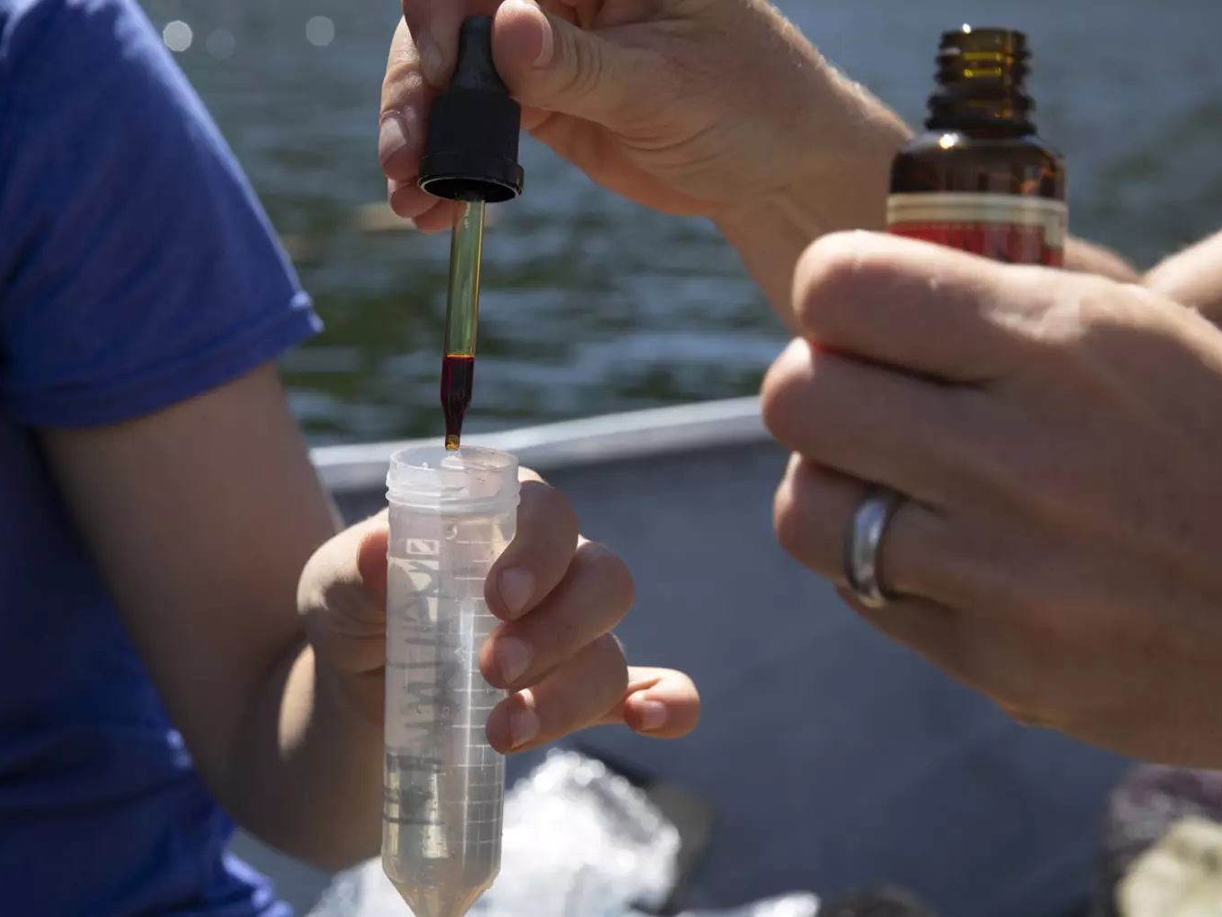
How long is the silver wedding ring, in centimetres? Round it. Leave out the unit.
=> 2
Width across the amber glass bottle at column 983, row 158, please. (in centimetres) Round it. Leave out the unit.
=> 3
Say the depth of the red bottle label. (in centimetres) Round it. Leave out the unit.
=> 43
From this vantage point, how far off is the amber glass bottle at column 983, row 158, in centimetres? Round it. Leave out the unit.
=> 44
